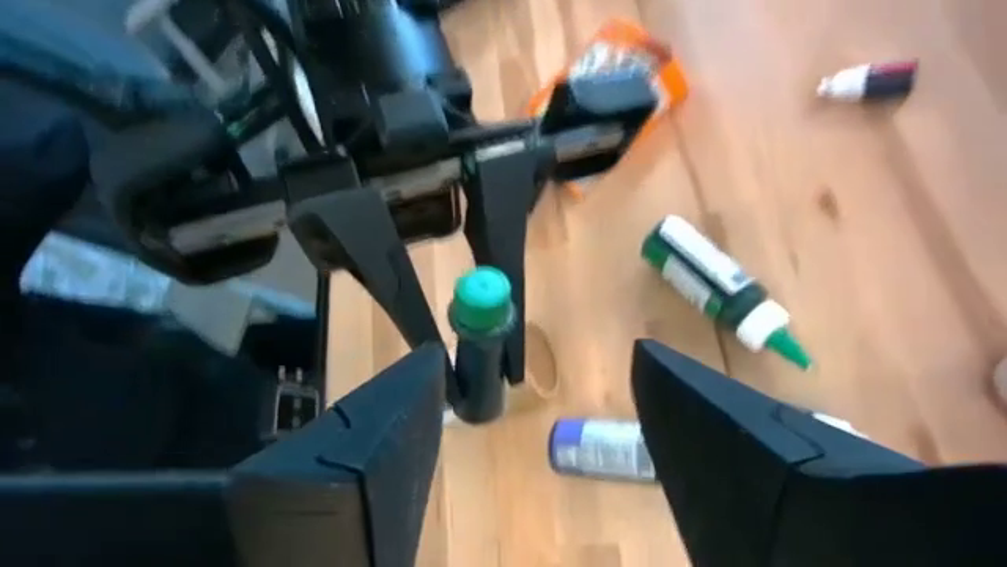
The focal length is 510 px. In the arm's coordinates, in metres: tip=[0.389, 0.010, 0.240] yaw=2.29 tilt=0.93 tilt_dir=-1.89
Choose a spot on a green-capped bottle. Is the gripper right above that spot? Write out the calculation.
Green-capped bottle: pixel (482, 340)
Where the gripper would land: (754, 449)
Gap right in the image ≈ -0.031 m
Gap up in the image ≈ 0.015 m
Image right, in the arm's axes = (cos(yaw), sin(yaw)) = (cos(2.29), sin(2.29)) = (-0.659, 0.752)
Image up, in the arm's axes = (-sin(yaw), cos(yaw)) = (-0.752, -0.659)
Move = gap right × image right + gap up × image up = -0.031 × (-0.659, 0.752) + 0.015 × (-0.752, -0.659) = (0.009, -0.033) m
Target = tip + move = (0.389, 0.010) + (0.009, -0.033) = (0.398, -0.023) m
Distance to move = √(0.009² + (-0.033)²) = 0.034 m
Lined up (within 0.02 m)? 0.034 ≥ 0.02, so no
